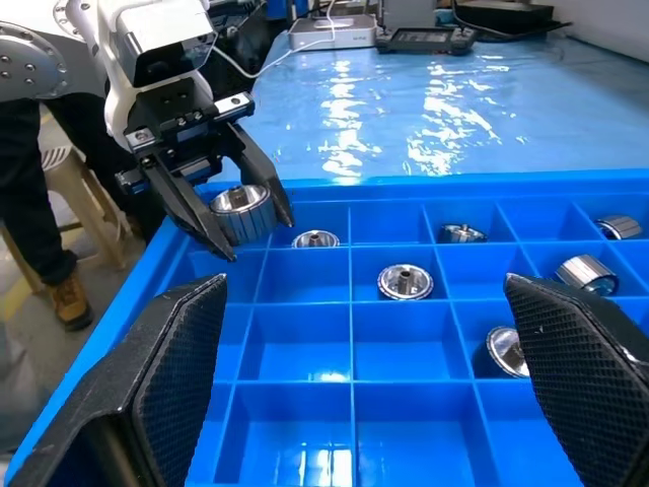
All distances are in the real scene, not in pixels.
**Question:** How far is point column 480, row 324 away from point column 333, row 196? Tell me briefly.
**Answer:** Roughly 128mm in a straight line.

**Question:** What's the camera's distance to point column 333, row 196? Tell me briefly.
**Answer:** Point column 333, row 196 sits about 281mm away.

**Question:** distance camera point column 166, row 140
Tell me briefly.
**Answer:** Somewhere near 230mm.

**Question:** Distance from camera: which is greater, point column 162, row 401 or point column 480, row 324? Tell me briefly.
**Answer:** The farther one is point column 480, row 324.

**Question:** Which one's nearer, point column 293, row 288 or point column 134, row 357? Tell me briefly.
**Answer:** It looks like point column 134, row 357 is nearer.

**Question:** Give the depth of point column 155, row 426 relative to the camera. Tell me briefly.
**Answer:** The depth is 62mm.

